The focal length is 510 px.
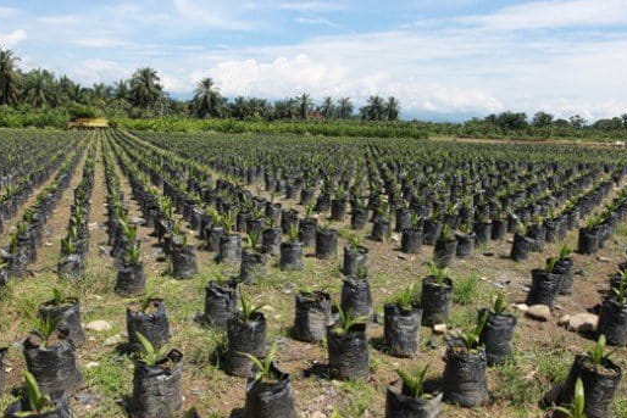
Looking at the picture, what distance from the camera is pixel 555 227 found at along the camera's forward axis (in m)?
10.8

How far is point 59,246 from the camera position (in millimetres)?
9636

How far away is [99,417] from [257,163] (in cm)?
1820

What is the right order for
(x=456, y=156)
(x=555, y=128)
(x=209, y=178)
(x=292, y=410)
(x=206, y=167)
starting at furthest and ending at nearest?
1. (x=555, y=128)
2. (x=456, y=156)
3. (x=206, y=167)
4. (x=209, y=178)
5. (x=292, y=410)

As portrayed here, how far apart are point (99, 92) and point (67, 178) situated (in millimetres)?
69430

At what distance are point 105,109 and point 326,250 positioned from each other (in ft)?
208

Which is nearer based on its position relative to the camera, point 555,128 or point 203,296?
point 203,296

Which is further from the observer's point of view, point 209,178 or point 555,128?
point 555,128

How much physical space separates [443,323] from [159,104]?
79.3m

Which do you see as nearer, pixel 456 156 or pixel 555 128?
pixel 456 156

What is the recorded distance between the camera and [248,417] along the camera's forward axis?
158 inches

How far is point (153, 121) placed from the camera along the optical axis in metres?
53.9

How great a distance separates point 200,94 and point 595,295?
7556 centimetres

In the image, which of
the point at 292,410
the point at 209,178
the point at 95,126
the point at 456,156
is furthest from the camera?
the point at 95,126

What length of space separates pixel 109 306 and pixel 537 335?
5309 millimetres

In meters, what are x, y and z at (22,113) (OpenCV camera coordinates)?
(-29.88, -9.79, 52.79)

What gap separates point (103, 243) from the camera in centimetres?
1018

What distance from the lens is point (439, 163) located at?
923 inches

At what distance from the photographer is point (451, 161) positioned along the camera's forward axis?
2498 cm

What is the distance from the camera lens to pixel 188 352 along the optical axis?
5.35 meters

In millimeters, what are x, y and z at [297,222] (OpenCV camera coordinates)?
(-334, 273, 10492)

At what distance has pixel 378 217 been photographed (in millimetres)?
10868

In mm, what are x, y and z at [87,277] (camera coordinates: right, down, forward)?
(-3259, 983, 7413)
